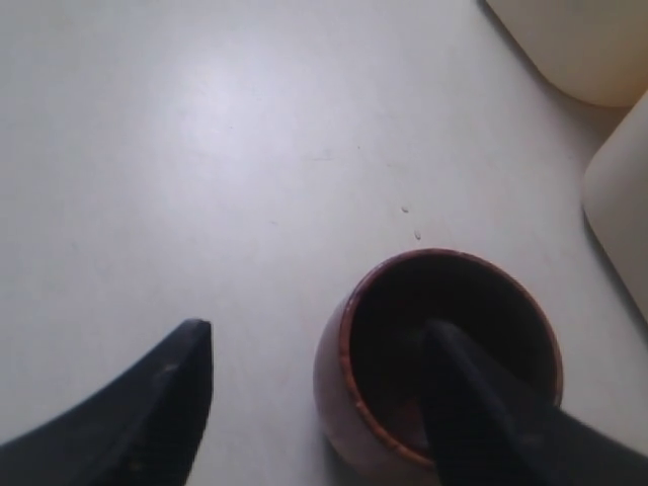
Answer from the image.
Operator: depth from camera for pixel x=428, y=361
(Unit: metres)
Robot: 0.113
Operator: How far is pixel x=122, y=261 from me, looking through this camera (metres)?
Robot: 0.233
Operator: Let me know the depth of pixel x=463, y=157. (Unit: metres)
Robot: 0.278
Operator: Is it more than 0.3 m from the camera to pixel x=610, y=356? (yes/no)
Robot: No
